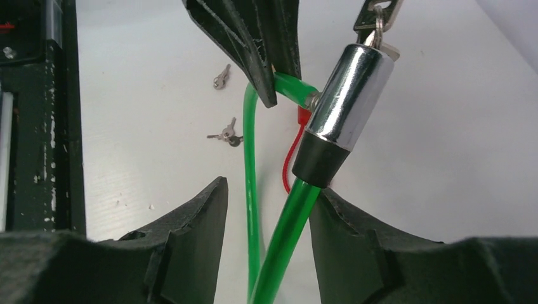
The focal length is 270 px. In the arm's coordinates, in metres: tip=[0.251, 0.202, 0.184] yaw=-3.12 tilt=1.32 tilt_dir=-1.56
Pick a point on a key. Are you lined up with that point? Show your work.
Key: at (219, 82)
Going straight down, the gripper lands at: (262, 231)
Error right in the image ~ -0.064 m
Error up in the image ~ 0.206 m
Image right, in the arm's axes = (cos(yaw), sin(yaw)) = (cos(-3.12), sin(-3.12)) = (-1.000, -0.022)
Image up, in the arm's axes = (-sin(yaw), cos(yaw)) = (0.022, -1.000)
Move = error right * image right + error up * image up = -0.064 * (-1.000, -0.022) + 0.206 * (0.022, -1.000) = (0.069, -0.205) m
Target = tip + move = (0.251, 0.202) + (0.069, -0.205) = (0.320, -0.003) m
Length of the move = sqrt(0.069**2 + (-0.205)**2) = 0.216 m
Lined up (within 0.02 m)? 0.216 >= 0.02, so no
